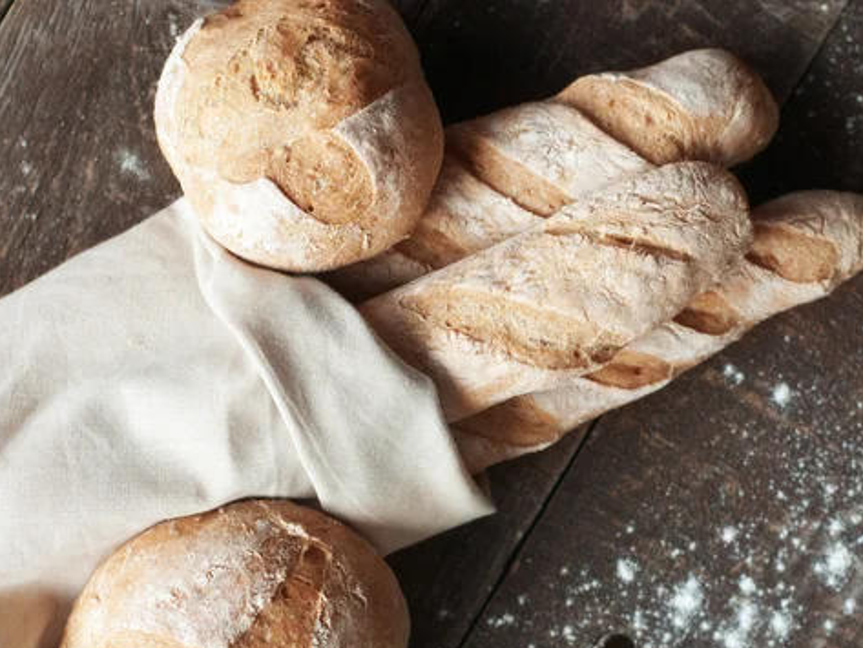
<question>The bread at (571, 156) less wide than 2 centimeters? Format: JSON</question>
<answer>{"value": false}</answer>
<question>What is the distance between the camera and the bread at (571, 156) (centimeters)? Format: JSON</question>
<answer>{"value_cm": 82.2}</answer>
